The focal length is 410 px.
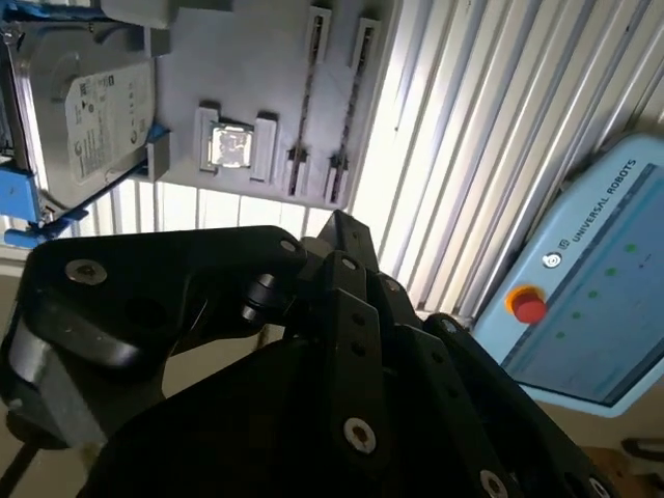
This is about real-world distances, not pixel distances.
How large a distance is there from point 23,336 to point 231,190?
1.015 feet

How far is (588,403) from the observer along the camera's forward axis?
486mm

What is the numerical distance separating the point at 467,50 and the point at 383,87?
0.229ft

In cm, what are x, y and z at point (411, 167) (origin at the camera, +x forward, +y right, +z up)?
(36.6, 7.2, 7.2)

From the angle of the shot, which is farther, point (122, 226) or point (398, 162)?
point (122, 226)

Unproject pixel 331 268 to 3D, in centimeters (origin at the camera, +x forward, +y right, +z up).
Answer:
(11.2, 0.0, -0.5)

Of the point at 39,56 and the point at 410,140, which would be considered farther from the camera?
the point at 410,140

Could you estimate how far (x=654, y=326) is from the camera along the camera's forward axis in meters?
0.42

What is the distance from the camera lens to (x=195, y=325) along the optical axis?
0.314 ft

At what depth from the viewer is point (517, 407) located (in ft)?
0.30

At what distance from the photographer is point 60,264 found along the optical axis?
0.235 ft

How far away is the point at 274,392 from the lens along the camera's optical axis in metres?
0.07

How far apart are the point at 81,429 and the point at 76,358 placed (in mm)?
11

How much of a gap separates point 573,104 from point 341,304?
1.123 feet

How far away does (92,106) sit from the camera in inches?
9.47

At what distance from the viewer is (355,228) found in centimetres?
14.9

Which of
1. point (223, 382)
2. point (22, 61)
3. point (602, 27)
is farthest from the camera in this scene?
point (602, 27)

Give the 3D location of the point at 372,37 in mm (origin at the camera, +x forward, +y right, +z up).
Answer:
(290, 30, 150)

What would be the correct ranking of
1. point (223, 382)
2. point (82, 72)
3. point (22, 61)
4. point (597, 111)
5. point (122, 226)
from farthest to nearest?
point (122, 226) → point (597, 111) → point (82, 72) → point (22, 61) → point (223, 382)

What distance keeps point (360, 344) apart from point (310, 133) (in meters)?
0.28

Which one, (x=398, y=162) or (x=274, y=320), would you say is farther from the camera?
(x=398, y=162)

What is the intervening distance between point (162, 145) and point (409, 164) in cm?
20.9

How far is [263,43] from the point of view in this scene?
30.8cm
